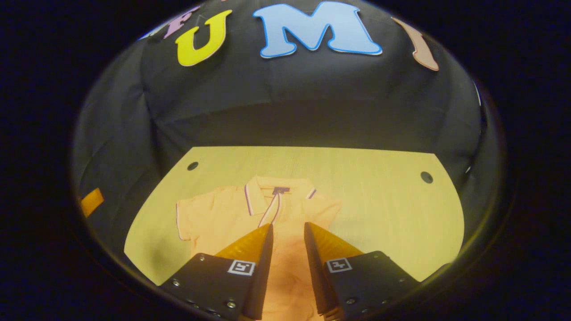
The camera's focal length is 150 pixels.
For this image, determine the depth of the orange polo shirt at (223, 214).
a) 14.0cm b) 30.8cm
b)
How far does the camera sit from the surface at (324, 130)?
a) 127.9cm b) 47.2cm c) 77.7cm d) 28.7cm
b)
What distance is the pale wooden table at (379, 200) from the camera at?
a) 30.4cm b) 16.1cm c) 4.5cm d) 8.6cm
a)
